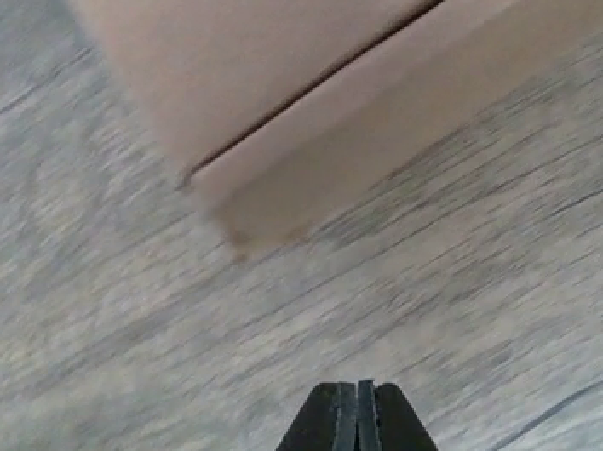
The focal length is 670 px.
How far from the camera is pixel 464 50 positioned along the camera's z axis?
0.080 m

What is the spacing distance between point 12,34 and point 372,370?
0.156 meters

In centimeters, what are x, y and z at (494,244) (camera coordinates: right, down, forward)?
(5.1, 0.5, 17.2)

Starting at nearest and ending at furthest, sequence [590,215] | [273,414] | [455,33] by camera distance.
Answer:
1. [455,33]
2. [590,215]
3. [273,414]

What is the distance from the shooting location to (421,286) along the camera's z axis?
17.6cm

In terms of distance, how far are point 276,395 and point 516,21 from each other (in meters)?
0.132

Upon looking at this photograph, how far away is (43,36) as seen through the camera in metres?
0.214

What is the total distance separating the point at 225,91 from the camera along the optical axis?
83 millimetres

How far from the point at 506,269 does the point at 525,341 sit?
1.9 cm

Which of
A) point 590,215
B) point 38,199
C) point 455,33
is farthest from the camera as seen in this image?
point 38,199

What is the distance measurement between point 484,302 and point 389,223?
0.106 feet

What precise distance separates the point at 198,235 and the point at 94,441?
2.66 inches

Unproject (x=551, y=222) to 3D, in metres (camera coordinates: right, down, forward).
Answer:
(0.065, -0.001, 0.168)

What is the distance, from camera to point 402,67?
3.05 inches

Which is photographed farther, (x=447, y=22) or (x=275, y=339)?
(x=275, y=339)

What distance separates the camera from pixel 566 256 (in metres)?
0.167

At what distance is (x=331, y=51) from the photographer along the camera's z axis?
0.261ft

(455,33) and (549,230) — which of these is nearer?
(455,33)

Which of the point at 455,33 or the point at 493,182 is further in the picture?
the point at 493,182

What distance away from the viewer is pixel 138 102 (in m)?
0.087

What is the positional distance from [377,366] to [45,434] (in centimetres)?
10.3

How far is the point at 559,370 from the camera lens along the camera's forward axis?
166mm

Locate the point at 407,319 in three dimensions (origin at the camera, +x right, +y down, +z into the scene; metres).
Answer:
(0.028, 0.025, 0.177)
